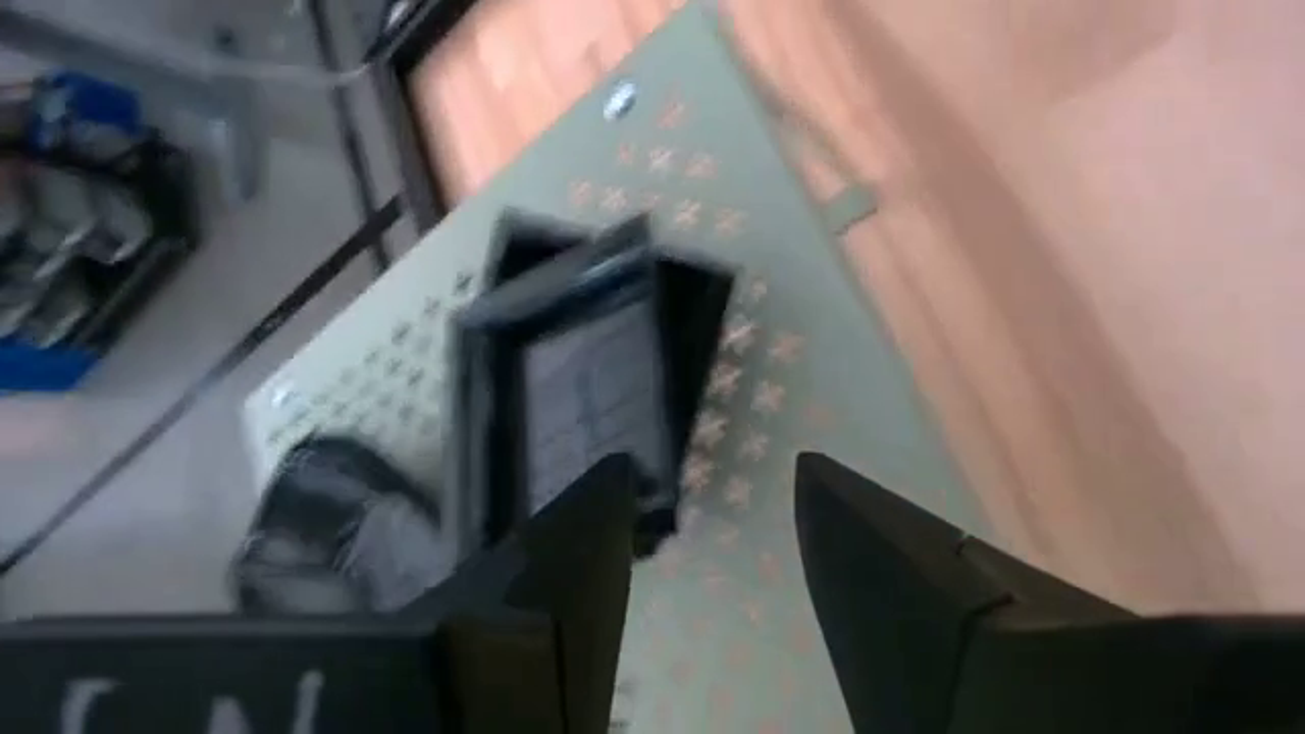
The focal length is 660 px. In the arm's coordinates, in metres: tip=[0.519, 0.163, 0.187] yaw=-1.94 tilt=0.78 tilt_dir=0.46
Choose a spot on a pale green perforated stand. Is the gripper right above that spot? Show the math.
Pale green perforated stand: pixel (818, 349)
Where the gripper would land: (965, 477)
Offset right in the image ~ 0.004 m
Offset up in the image ~ 0.028 m
Image right, in the arm's axes = (cos(yaw), sin(yaw)) = (cos(-1.94), sin(-1.94)) = (-0.361, -0.933)
Image up, in the arm's axes = (-sin(yaw), cos(yaw)) = (0.933, -0.361)
Move = offset right * image right + offset up * image up = 0.004 * (-0.361, -0.933) + 0.028 * (0.933, -0.361) = (0.025, -0.014) m
Target = tip + move = (0.519, 0.163) + (0.025, -0.014) = (0.544, 0.149) m
Length of the move = sqrt(0.025**2 + (-0.014)**2) = 0.029 m
Lined up (within 0.02 m)? 0.029 >= 0.02, so no
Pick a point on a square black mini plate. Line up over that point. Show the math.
Square black mini plate: pixel (582, 388)
Where the gripper would land: (965, 477)
Offset right in the image ~ -0.038 m
Offset up in the image ~ 0.021 m
Image right, in the arm's axes = (cos(yaw), sin(yaw)) = (cos(-1.94), sin(-1.94)) = (-0.361, -0.933)
Image up, in the arm's axes = (-sin(yaw), cos(yaw)) = (0.933, -0.361)
Move = offset right * image right + offset up * image up = -0.038 * (-0.361, -0.933) + 0.021 * (0.933, -0.361) = (0.033, 0.028) m
Target = tip + move = (0.519, 0.163) + (0.033, 0.028) = (0.552, 0.191) m
Length of the move = sqrt(0.033**2 + 0.028**2) = 0.043 m
Lined up already (within 0.02 m)? 0.043 >= 0.02, so no
